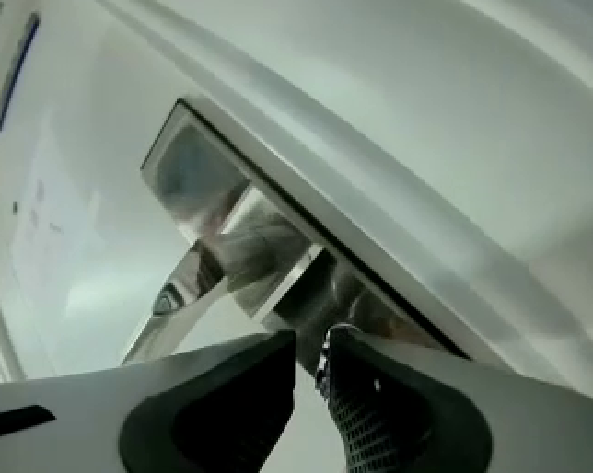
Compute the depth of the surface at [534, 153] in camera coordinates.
7.6 centimeters

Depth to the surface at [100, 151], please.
24.8 centimeters

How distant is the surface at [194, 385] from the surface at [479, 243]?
10.6 centimeters

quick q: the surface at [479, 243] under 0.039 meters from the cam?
no

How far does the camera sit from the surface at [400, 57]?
8.9 centimeters

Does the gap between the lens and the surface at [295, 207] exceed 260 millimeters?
no

